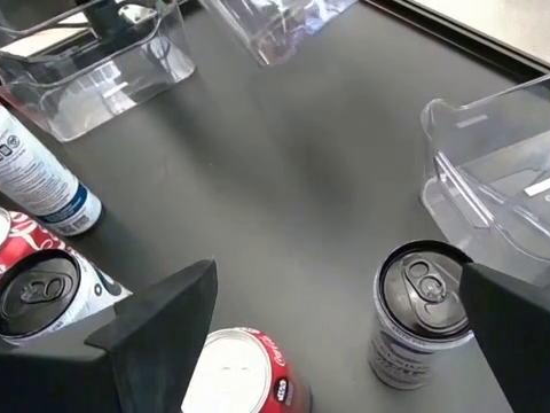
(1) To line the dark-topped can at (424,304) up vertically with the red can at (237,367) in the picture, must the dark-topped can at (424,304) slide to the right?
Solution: no
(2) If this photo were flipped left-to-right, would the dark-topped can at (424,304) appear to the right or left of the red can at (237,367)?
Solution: left
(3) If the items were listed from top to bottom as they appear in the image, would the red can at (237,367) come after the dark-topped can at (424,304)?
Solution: yes
